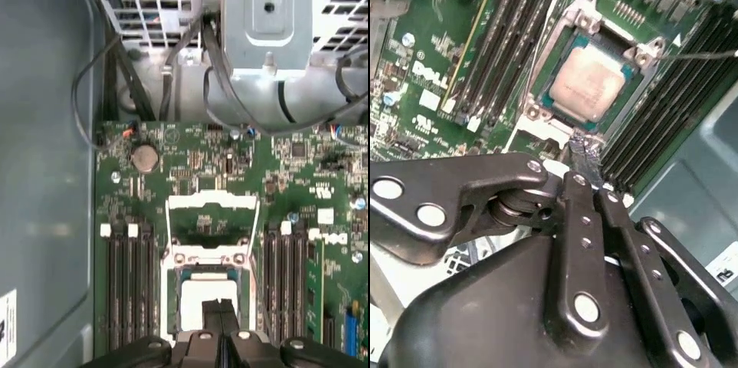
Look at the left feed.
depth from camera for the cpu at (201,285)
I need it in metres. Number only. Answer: 0.233
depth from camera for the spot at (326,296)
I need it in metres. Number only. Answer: 0.238
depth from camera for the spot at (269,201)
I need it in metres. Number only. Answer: 0.240
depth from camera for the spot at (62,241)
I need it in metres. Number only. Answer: 0.193
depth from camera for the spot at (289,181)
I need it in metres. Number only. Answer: 0.240
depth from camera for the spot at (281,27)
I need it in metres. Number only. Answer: 0.161
